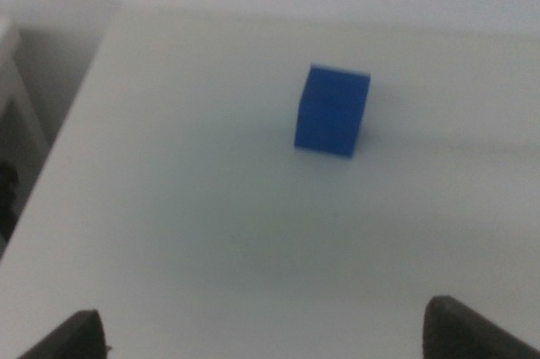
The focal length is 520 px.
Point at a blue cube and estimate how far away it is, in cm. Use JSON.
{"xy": [332, 109], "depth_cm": 37.5}
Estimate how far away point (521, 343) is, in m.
0.093
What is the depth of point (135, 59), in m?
0.492
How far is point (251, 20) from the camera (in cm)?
53.9
